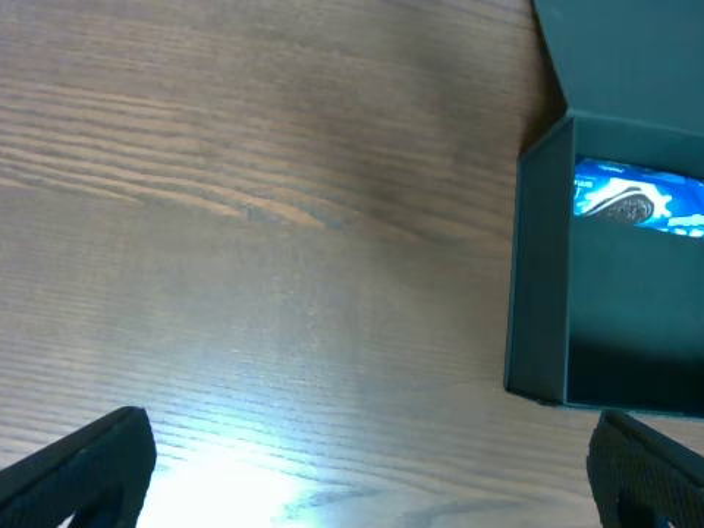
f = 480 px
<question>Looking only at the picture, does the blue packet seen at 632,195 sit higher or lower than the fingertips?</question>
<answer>higher</answer>
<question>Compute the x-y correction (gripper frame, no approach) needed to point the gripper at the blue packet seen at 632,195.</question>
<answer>right by 185 millimeters and down by 29 millimeters</answer>
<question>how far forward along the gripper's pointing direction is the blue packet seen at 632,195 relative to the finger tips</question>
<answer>246 millimeters</answer>
